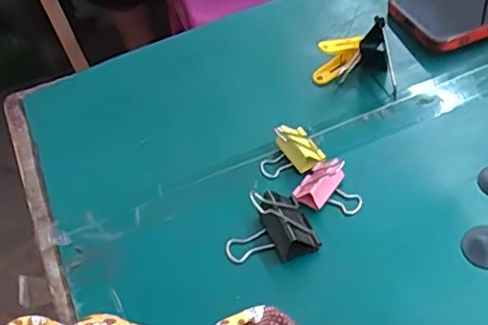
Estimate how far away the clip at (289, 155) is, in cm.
37.6
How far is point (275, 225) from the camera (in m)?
0.320
